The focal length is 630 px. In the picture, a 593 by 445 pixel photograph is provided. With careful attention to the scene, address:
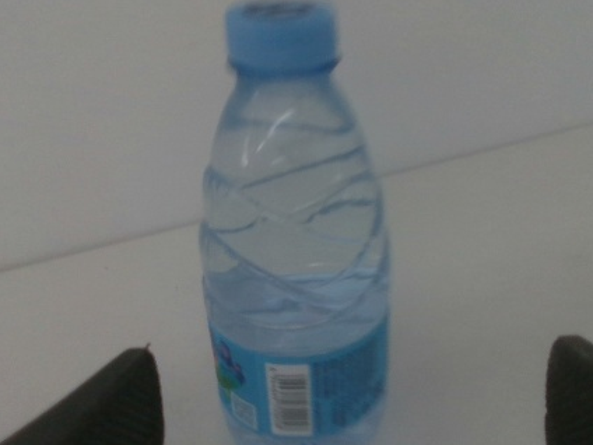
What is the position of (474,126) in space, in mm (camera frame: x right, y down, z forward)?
(131, -71, 462)

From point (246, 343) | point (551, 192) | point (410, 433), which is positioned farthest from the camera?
point (551, 192)

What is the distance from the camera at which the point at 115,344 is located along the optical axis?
305 millimetres

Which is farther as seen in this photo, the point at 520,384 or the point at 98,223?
the point at 98,223

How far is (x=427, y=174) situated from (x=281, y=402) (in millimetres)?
273

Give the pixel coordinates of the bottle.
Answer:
(297, 242)

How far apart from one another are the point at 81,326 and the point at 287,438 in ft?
0.450

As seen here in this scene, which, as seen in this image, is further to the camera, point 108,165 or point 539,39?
point 539,39

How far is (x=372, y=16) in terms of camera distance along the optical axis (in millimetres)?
380

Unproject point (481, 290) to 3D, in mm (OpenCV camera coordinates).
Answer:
(101, 37, 340)

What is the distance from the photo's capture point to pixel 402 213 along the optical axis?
409 millimetres

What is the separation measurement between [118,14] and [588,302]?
0.282 meters

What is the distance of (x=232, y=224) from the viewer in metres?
0.196

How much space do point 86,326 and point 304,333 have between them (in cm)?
15.6

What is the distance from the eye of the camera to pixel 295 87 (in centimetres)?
17.6

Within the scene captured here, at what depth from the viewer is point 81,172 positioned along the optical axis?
35.2 cm

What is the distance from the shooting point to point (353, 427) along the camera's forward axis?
0.769 ft

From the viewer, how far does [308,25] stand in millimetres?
171
